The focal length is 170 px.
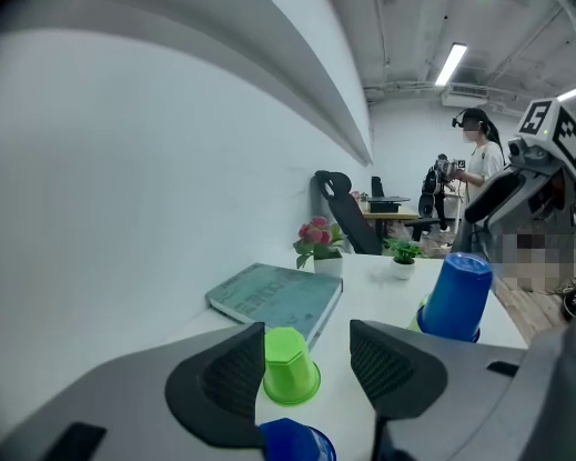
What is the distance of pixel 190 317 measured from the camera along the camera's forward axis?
0.300 meters

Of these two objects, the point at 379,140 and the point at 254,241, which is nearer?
the point at 254,241

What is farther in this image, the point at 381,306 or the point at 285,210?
the point at 285,210

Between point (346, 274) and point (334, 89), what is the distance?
0.891m

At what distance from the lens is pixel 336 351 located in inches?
7.86

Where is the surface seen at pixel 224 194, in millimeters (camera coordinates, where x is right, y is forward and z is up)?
(-151, 391, 85)

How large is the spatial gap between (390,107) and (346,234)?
4.696 m

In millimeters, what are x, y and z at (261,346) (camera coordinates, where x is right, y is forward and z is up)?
(-18, 90, -70)

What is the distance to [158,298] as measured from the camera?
0.252 meters

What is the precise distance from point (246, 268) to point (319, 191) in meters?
0.644

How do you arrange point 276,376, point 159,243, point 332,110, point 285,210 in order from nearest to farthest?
point 276,376 → point 159,243 → point 285,210 → point 332,110

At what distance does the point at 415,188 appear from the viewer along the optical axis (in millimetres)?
3315

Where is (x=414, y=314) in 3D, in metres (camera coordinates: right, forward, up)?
(0.222, 0.226, -0.149)

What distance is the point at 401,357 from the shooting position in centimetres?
4.2

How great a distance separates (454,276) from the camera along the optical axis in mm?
97

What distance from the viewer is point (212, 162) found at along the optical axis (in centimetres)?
35.6

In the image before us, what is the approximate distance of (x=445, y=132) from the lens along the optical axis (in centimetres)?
262.8

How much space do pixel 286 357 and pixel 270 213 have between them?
1.472 feet

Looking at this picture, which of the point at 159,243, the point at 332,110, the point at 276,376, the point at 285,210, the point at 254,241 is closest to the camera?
the point at 276,376

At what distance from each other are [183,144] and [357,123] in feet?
5.087

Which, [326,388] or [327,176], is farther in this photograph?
[327,176]

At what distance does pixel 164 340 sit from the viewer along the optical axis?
243 millimetres

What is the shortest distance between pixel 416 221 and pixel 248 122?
3.666 feet
